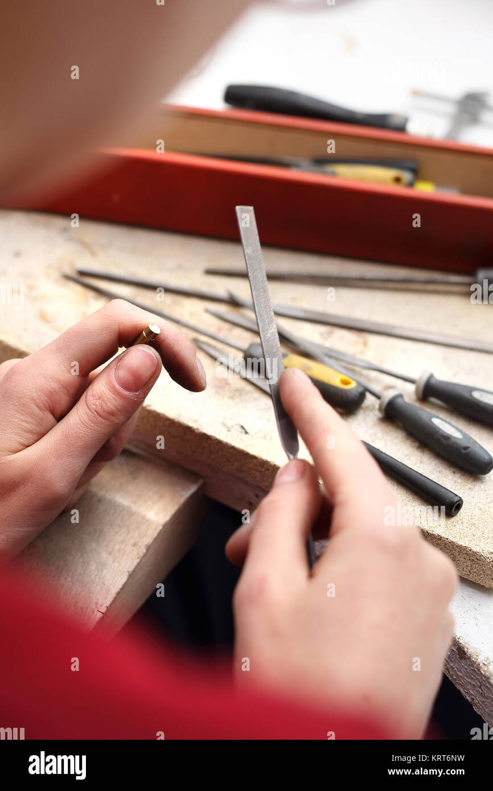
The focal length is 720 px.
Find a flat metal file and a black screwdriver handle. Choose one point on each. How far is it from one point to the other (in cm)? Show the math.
Flat metal file: pixel (381, 458), depth ≈ 39.3 cm
Black screwdriver handle: pixel (306, 106), depth ≈ 61.4 cm
Difference in the image plane ≈ 28.2 cm
Depth difference = 61.4 - 39.3 = 22.1 cm
Straight-line distance = √(difference in the image plane² + depth difference²) = √(28.2² + 22.1²) = 35.8 cm
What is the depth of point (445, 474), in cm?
40.0
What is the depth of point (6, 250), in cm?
53.6
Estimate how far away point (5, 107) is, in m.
0.25
